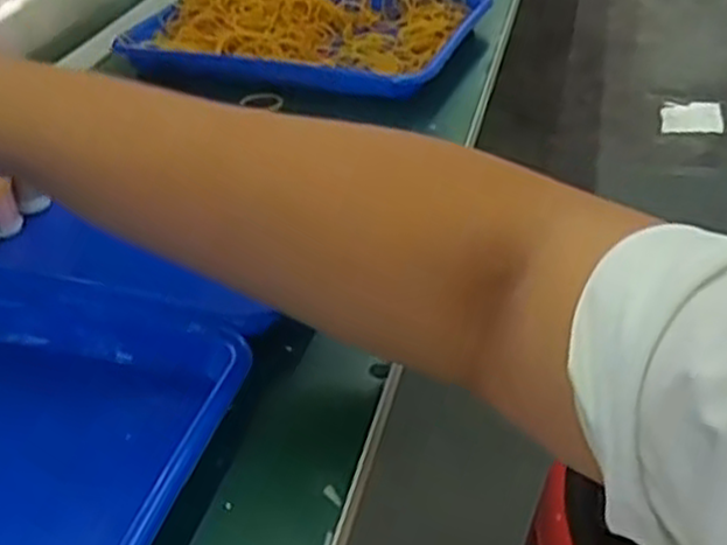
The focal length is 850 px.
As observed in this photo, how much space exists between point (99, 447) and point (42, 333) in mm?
84

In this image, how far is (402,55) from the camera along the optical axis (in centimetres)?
80.6

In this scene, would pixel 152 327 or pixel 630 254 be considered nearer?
pixel 630 254

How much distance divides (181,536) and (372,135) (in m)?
0.206

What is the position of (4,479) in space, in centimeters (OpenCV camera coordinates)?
(-17.9, 10.3, 41.4)

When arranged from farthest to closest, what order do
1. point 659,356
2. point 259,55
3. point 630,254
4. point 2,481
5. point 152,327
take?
point 259,55, point 152,327, point 2,481, point 630,254, point 659,356

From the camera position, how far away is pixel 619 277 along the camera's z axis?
32.1 centimetres

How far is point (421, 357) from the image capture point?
1.302ft

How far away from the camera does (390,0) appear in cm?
90.4

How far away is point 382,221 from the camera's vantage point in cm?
38.0

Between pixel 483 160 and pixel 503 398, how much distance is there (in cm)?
10.7

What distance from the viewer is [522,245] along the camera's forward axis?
0.368m

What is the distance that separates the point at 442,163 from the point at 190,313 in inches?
6.66

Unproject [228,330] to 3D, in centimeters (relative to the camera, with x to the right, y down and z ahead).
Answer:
(-7.3, 3.1, 45.5)

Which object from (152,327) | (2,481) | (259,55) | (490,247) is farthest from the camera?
(259,55)

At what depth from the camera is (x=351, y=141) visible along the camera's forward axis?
393mm

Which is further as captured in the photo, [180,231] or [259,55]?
[259,55]

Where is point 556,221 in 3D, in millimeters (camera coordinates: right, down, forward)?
(83, -22, 372)

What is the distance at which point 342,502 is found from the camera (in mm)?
394

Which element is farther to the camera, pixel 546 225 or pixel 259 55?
pixel 259 55

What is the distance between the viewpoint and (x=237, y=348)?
448 mm

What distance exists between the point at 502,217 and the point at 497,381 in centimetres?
7.3

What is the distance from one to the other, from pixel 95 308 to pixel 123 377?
0.163 feet
